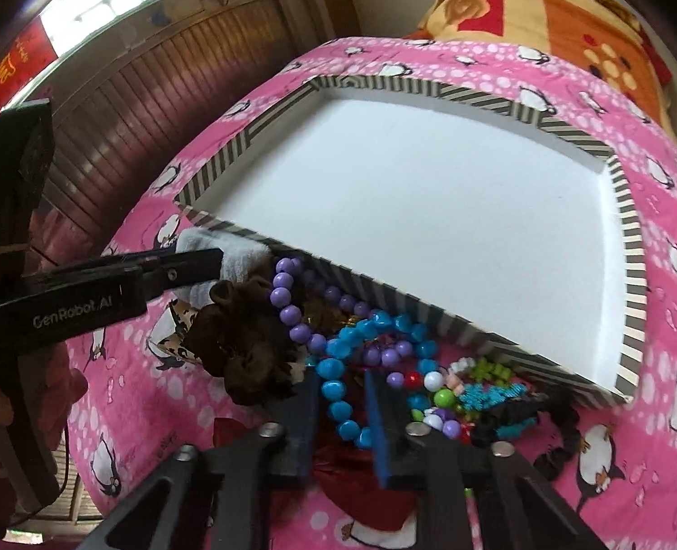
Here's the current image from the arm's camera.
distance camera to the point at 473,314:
5 in
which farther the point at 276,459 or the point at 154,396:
The point at 154,396
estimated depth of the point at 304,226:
8 in
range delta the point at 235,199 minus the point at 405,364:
4 in
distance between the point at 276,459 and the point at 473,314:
5 in
